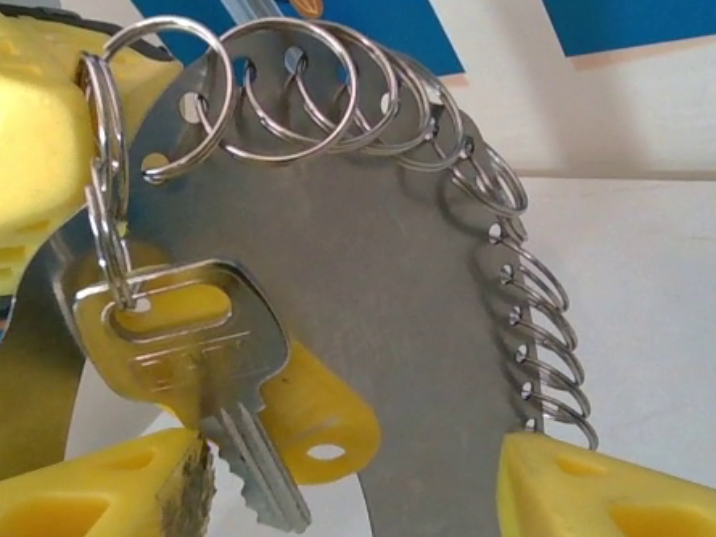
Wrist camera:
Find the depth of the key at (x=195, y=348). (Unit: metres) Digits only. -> 0.096
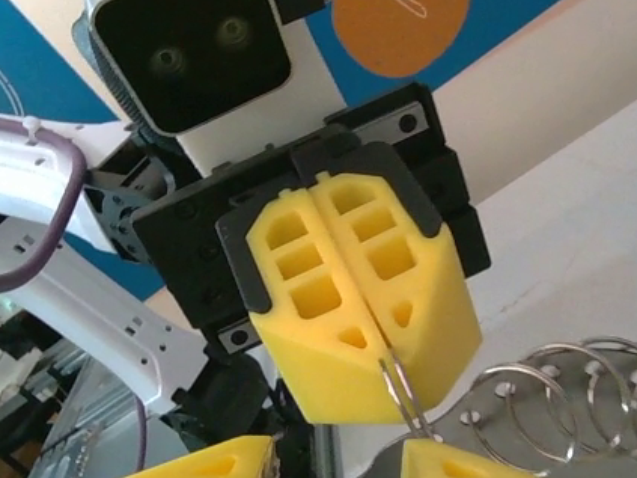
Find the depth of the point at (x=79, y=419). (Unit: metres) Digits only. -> 1.003
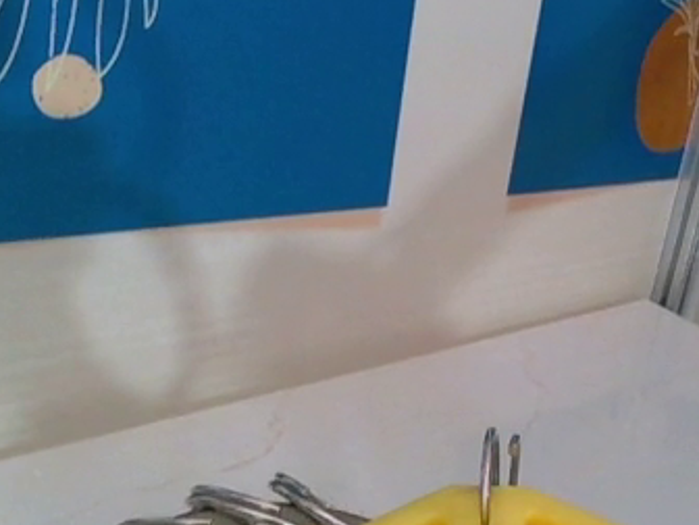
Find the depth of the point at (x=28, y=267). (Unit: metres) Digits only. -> 0.496
